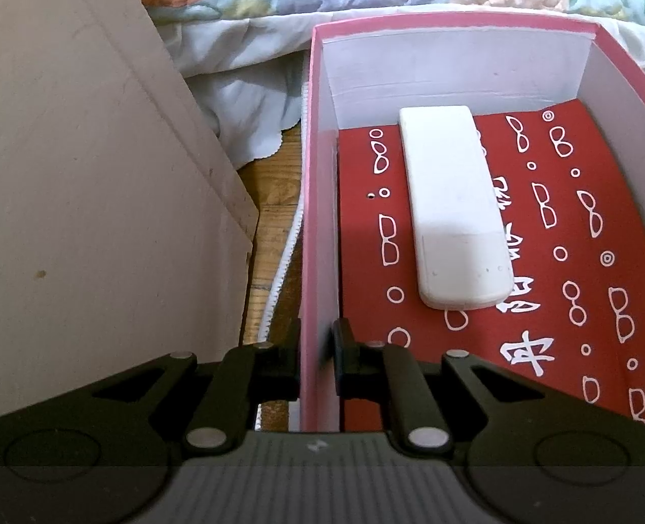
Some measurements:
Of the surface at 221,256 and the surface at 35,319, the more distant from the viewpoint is the surface at 221,256.
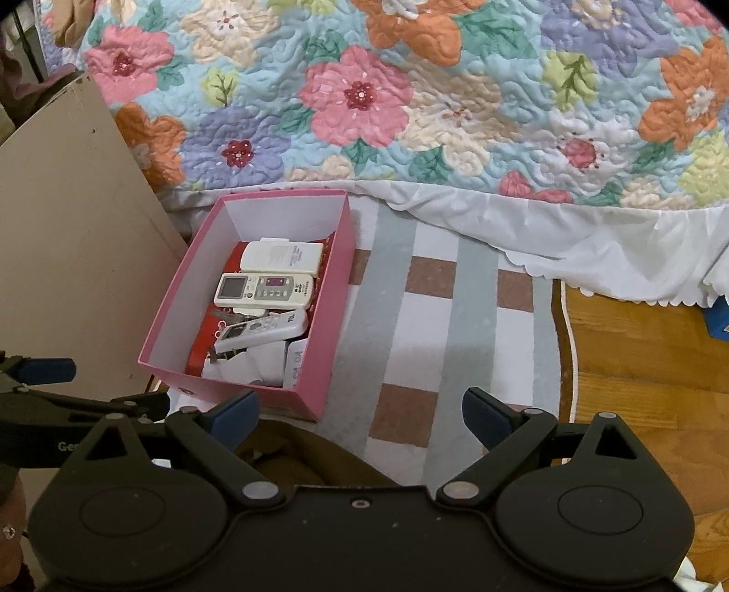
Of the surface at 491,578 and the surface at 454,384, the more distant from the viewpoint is the surface at 454,384.
